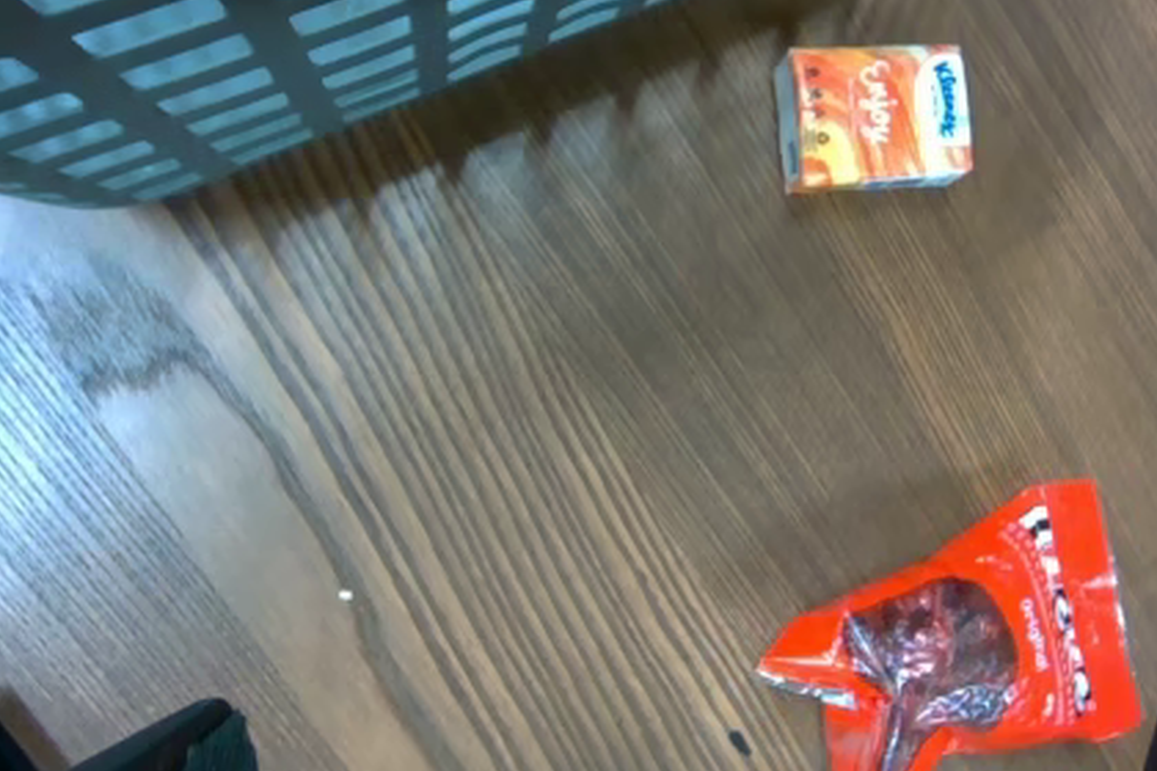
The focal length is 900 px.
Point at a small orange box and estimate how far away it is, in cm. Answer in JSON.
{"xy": [874, 100], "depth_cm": 34.6}
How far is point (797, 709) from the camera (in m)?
0.372
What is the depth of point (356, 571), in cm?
33.4
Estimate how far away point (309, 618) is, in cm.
33.0
